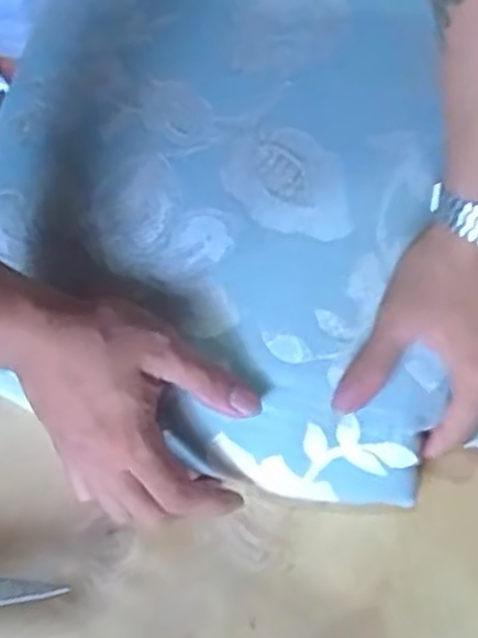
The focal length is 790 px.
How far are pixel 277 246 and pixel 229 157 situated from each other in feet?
0.201

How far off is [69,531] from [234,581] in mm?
94

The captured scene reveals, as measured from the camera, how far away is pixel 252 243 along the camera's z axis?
16.76 inches

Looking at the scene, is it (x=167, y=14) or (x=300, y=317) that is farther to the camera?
(x=167, y=14)

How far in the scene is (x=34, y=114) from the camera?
1.632 feet

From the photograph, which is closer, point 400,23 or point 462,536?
point 462,536

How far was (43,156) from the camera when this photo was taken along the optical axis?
47.2 centimetres

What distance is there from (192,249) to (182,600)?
7.18 inches

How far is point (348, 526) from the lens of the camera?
1.444ft

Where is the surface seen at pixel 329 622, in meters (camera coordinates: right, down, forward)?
(0.046, 0.153, 0.421)

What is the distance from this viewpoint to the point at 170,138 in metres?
0.456

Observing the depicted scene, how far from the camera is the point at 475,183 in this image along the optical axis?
357mm

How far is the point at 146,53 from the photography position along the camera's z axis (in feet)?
1.582

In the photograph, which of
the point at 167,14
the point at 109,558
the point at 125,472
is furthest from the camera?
the point at 167,14

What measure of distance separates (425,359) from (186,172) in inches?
6.56

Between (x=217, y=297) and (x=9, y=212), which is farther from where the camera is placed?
(x=9, y=212)

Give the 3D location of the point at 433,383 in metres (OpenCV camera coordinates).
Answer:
(0.100, 0.032, 0.409)

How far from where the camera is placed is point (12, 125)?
1.659 feet

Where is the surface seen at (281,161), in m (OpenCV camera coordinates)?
(0.024, -0.089, 0.439)

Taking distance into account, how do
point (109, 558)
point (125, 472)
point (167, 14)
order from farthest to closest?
point (167, 14) → point (109, 558) → point (125, 472)

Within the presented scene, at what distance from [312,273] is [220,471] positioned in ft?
0.385

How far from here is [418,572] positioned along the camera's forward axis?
1.398 feet

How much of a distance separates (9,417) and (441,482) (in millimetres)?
252
